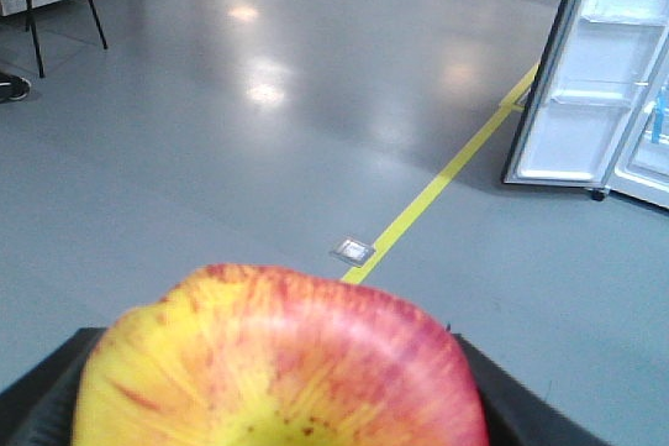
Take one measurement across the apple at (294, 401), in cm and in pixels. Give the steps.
Physical size ≈ 6.0 cm
Edge pixels: (78, 401), (479, 401)
Size in the image = 479 − 78 = 401 px
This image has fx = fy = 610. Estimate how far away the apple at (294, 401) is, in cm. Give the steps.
Depth = focal length × physical size / size in the image = 610 × 6.0 / 401 = 9.1 cm
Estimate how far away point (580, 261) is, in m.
1.968
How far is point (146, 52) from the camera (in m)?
3.150
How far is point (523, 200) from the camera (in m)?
2.237
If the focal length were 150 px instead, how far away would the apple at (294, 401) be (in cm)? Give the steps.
Depth = focal length × physical size / size in the image = 150 × 6.0 / 401 = 2.2 cm
